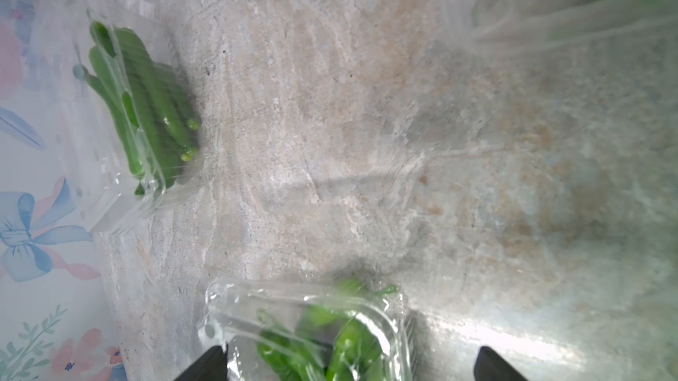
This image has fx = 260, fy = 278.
Along the approach vector, what's the offset from the TCP to the container @ [502, 17]? Use a full sentence. Along the tool axis, the container @ [502, 17] sits beyond the tool tip by 82 mm.
how far up or down should you move the gripper, in its own frame, to line up on the container @ [502, 17]? Use a full sentence. To line the gripper up with the container @ [502, 17] in its own frame, it must move 109 mm up.
Compared with the jaws, is the container @ [502, 17] on the left or the right? Use a full sentence. To reach the container @ [502, 17], the hand has to go right.
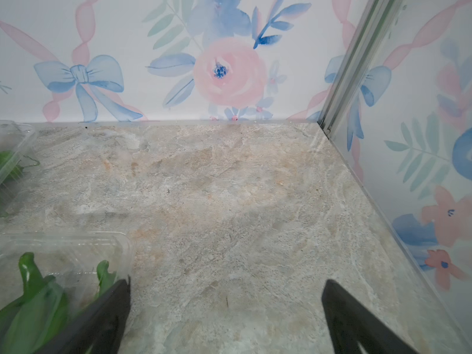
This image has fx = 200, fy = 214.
Along the approach vector, what's the offset from the TCP to the container @ [68, 255]? Use a full sentence. Along the tool axis, the container @ [68, 255] sits beyond the tool tip by 104 mm.
Compared with the jaws, is the container @ [68, 255] on the left or the right? Use a full sentence. To reach the container @ [68, 255], the hand has to go left.
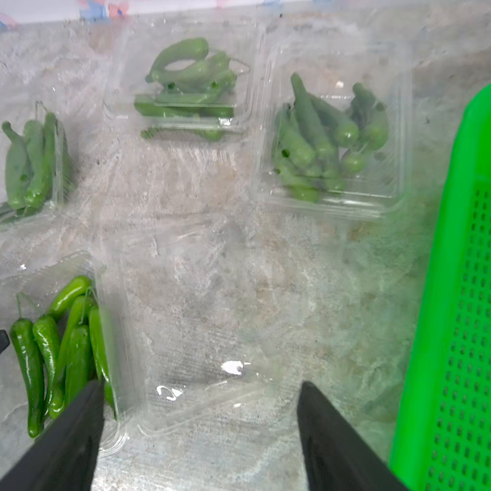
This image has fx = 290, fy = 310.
Along the approach vector, what's the offset from the TCP to the pepper @ [22, 338]? Use a full sentence. Along the tool axis, the pepper @ [22, 338] sits beyond the tool tip by 148 mm.
Compared with the jaws, is the pepper @ [22, 338] on the left or the right? Use a full sentence. To reach the pepper @ [22, 338], the hand has to go left.
